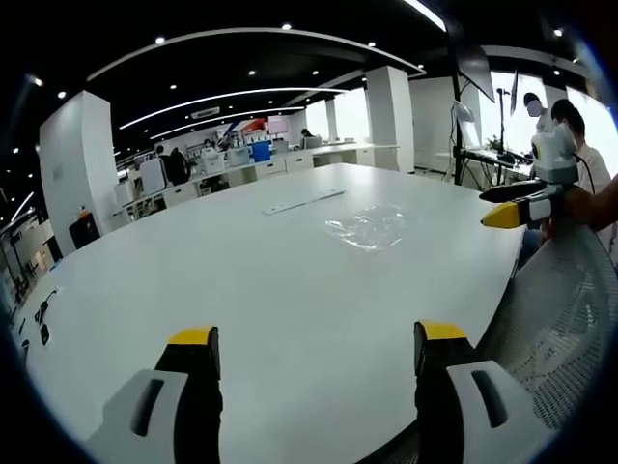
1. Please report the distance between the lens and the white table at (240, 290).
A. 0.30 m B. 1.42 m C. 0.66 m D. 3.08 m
A.
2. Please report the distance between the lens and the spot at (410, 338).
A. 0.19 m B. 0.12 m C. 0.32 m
A.
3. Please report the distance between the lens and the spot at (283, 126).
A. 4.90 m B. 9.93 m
A.
